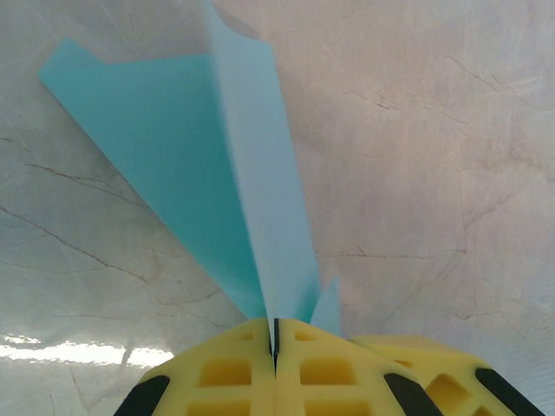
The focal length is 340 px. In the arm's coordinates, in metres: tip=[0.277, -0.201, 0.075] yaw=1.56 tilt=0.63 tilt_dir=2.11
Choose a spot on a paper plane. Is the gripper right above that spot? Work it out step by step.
Paper plane: at (200, 156)
Spot straight below the gripper: (200, 277)
Error right in the image: about 0.002 m
Error up in the image: about 0.050 m
Image right, in the arm's axes = (cos(yaw), sin(yaw)) = (cos(1.56), sin(1.56)) = (0.011, 1.000)
Image up, in the arm's axes = (-sin(yaw), cos(yaw)) = (-1.000, 0.011)
Move = error right * image right + error up * image up = 0.002 * (0.011, 1.000) + 0.050 * (-1.000, 0.011) = (-0.050, 0.003) m
Target = tip + move = (0.277, -0.201) + (-0.050, 0.003) = (0.227, -0.198) m
Length of the move = sqrt((-0.050)^2 + 0.003^2) = 0.050 m
Lined up (within 0.02 m)? 0.050 >= 0.02, so no
